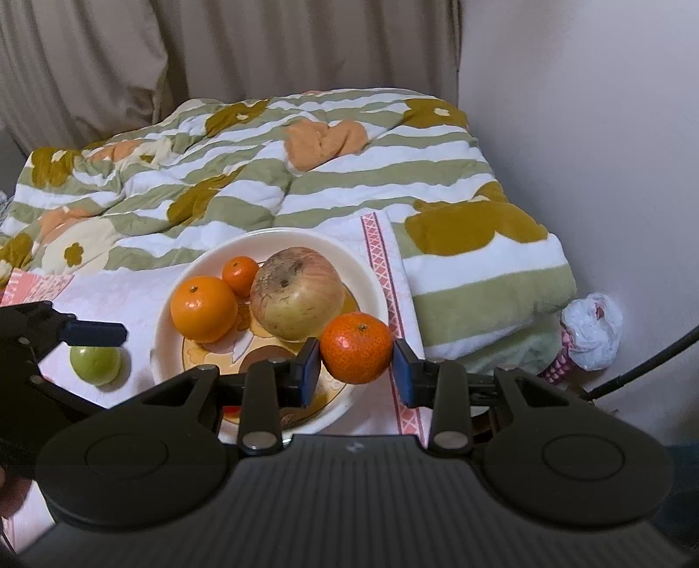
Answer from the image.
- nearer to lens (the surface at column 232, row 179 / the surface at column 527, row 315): The surface at column 527, row 315.
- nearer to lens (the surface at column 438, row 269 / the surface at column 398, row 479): The surface at column 398, row 479.
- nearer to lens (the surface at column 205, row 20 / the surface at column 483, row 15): The surface at column 483, row 15.
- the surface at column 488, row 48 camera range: 78.6 centimetres.
